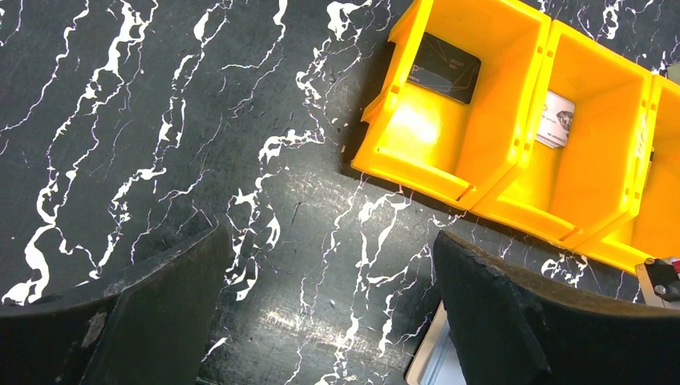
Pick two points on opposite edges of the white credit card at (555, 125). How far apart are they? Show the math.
True size ~ 5.8 cm
Edges: (550, 146), (562, 97)
Apparent size = sqrt((562 - 550)**2 + (146 - 97)**2) = 50 px
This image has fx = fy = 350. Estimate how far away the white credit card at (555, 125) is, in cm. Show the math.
Depth = focal length * true size / apparent size = 350 * 5.8 / 50 = 40.6 cm
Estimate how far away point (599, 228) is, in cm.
31.9
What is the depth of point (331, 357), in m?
0.314
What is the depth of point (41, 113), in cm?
27.6
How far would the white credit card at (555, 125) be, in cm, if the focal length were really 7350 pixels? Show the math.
Depth = focal length * true size / apparent size = 7350 * 5.8 / 50 = 852.6 cm
